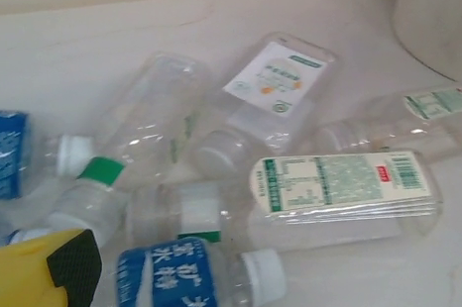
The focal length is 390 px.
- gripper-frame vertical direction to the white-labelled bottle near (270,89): Down
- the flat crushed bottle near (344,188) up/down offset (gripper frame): Down: 8.6cm
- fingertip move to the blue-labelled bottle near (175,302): Left: 5.5cm; down: 9.7cm; forward: 5.8cm
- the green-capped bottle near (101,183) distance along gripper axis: 13.0cm
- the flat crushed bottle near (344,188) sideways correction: Right: 3.6cm
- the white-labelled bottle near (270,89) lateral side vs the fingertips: Left
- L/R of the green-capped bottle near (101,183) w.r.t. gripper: Left
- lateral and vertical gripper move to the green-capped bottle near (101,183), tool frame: Left: 11.9cm; down: 8.1cm
